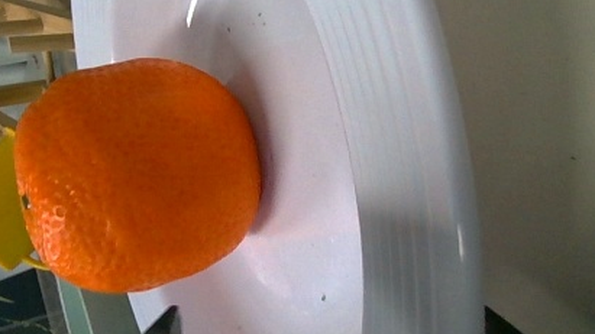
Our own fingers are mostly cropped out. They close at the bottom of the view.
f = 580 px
How far must I translate sideways so my jaws align with the orange near (139, 175)? No need to be exact.
=> About 0.04 m to the left, I think.
What's the offset between my fingertips and the plate near (384, 127), per axis of my own frame? No need to be exact.
=> The move is 0.01 m to the right, 0.04 m up and 0.01 m back.
The orange near (139, 175): how far in front of the fingers, along the direction the hand points? No need to be exact.
=> 0.05 m along the approach axis.
